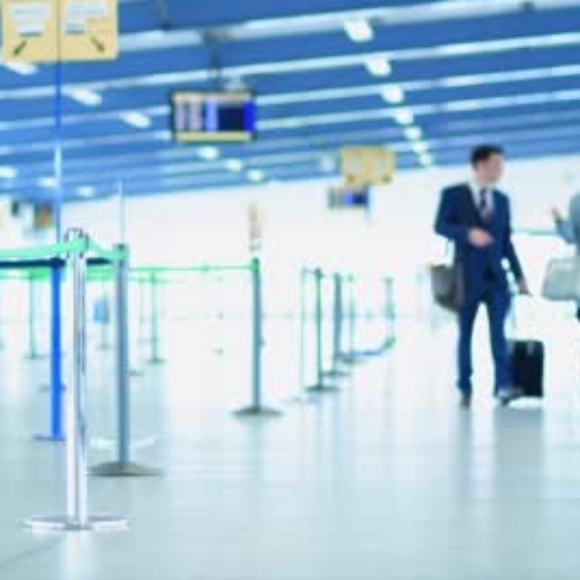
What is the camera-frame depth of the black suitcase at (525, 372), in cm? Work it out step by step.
Edges: (528, 338), (526, 397)
Actual span across the line of sight ~ 37.3 cm
Span in the image = sqrt((528 - 526)**2 + (397 - 338)**2) = 59 px
Focal length ~ 1710 px
Depth = focal length * actual span / span in the image = 1710 * 37.3 / 59 = 1081.1 cm
